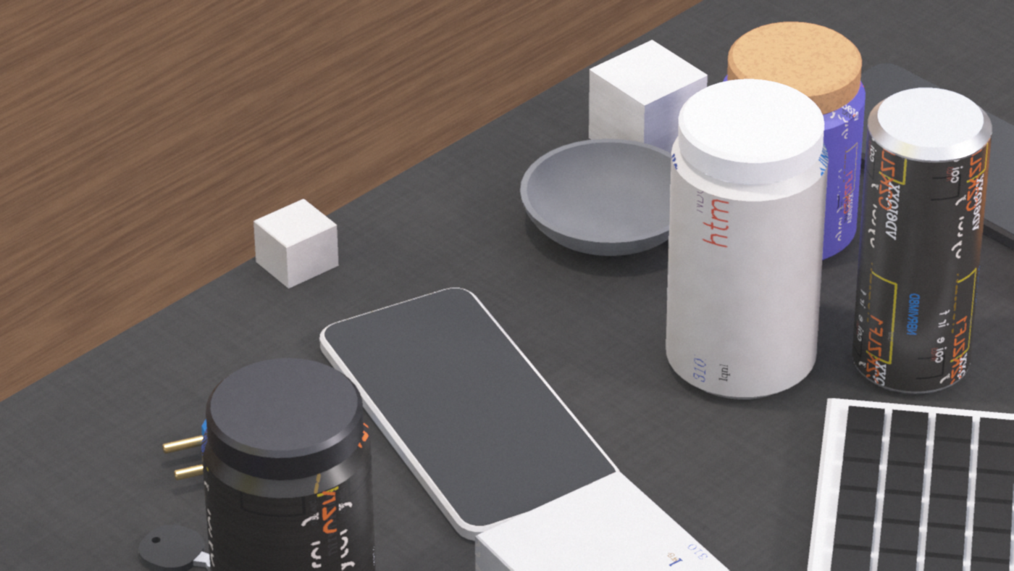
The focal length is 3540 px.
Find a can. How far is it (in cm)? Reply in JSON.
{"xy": [920, 240], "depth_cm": 152.1}
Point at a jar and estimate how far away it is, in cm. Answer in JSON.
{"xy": [287, 470], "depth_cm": 136.6}
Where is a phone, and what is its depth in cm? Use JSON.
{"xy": [464, 409], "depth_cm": 155.8}
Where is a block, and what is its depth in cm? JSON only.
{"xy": [642, 96], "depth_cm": 169.6}
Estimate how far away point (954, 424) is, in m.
1.534
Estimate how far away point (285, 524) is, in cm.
137.9
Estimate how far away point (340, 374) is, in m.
1.400
